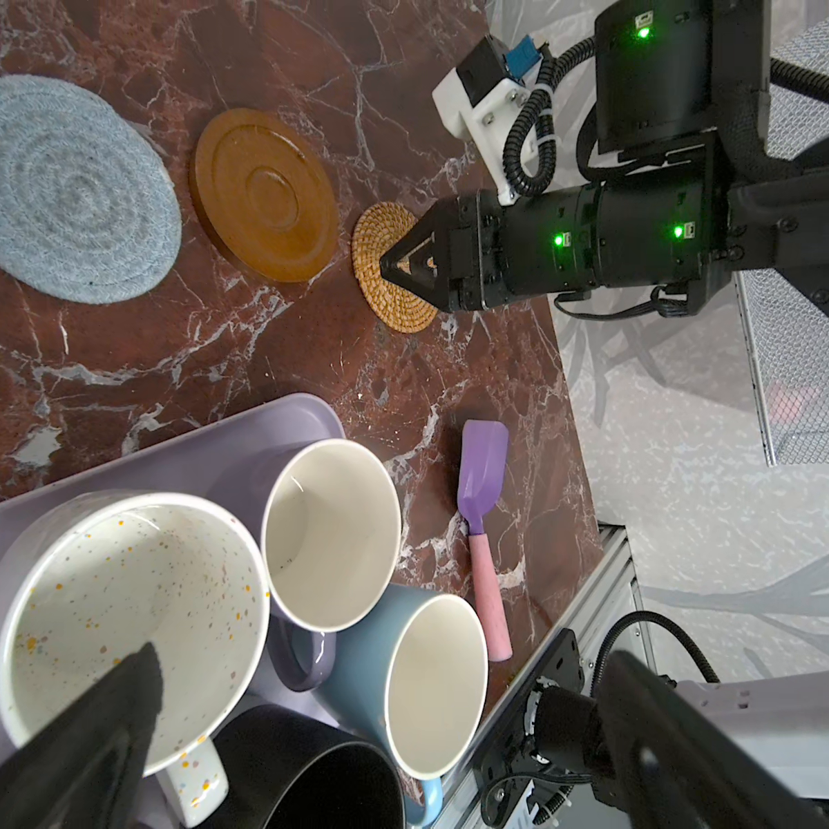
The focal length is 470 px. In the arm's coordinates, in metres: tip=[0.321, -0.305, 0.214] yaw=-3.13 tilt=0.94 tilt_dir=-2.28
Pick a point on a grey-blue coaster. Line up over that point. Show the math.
Grey-blue coaster: at (55, 182)
Where the gripper would land: (111, 578)
Error right in the picture ≈ -0.044 m
Error up in the picture ≈ 0.184 m
Picture right, in the arm's axes = (cos(yaw), sin(yaw)) = (cos(-3.13), sin(-3.13)) = (-1.000, -0.012)
Picture up, in the arm's axes = (-sin(yaw), cos(yaw)) = (0.012, -1.000)
Move = error right · picture right + error up · picture up = -0.044 · (-1.000, -0.012) + 0.184 · (0.012, -1.000) = (0.046, -0.183) m
New position = tip + move = (0.321, -0.305) + (0.046, -0.183) = (0.367, -0.488) m
Distance to move = √(0.046² + (-0.183)²) = 0.189 m
Lined up already (within 0.02 m)? 0.189 ≥ 0.02, so no
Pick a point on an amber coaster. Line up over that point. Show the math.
Amber coaster: at (263, 197)
Where the gripper would land: (111, 578)
Error right in the picture ≈ 0.071 m
Error up in the picture ≈ 0.227 m
Picture right, in the arm's axes = (cos(yaw), sin(yaw)) = (cos(-3.13), sin(-3.13)) = (-1.000, -0.012)
Picture up, in the arm's axes = (-sin(yaw), cos(yaw)) = (0.012, -1.000)
Move = error right · picture right + error up · picture up = 0.071 · (-1.000, -0.012) + 0.227 · (0.012, -1.000) = (-0.068, -0.228) m
New position = tip + move = (0.321, -0.305) + (-0.068, -0.228) = (0.253, -0.533) m
Distance to move = √((-0.068)² + (-0.228)²) = 0.238 m
Lined up already (within 0.02 m)? 0.238 ≥ 0.02, so no
